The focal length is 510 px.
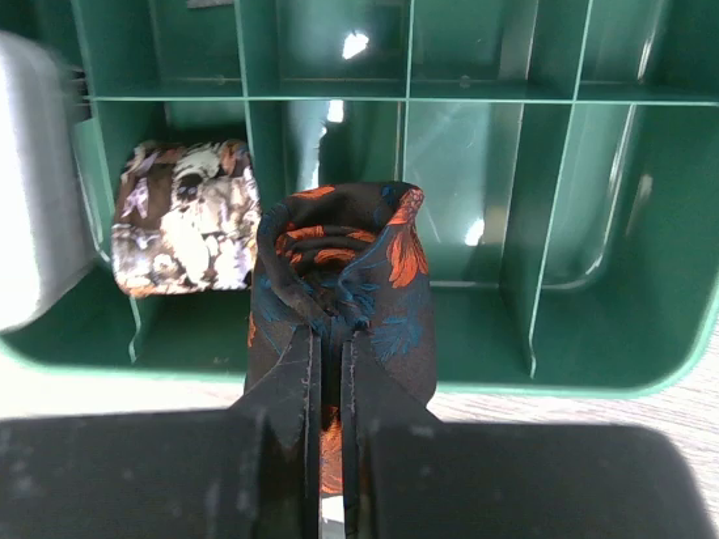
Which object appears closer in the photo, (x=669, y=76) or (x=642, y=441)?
(x=642, y=441)

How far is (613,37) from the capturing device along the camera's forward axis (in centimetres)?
23.4

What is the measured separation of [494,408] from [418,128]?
7.19 inches

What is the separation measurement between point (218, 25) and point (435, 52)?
102 millimetres

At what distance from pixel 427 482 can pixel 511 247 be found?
0.239 m

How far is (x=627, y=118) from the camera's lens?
0.248 metres

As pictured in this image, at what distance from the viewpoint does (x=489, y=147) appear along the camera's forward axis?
10.12 inches

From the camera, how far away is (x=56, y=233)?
0.074 m

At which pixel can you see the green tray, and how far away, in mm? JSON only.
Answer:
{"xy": [554, 372], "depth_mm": 224}

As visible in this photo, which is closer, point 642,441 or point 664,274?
point 642,441

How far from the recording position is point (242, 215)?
0.644 ft

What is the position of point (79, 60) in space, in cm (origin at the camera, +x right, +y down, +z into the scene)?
(-13.6, -10.1, 24.4)

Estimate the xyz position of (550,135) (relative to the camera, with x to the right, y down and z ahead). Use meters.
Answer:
(0.077, -0.054, 0.208)

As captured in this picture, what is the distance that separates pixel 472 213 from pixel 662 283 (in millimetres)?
94

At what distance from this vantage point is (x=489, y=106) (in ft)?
0.820

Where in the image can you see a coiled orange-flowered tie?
[347, 272]

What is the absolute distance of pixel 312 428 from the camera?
0.093 m

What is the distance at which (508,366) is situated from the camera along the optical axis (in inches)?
8.94

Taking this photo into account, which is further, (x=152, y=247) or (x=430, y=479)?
(x=152, y=247)
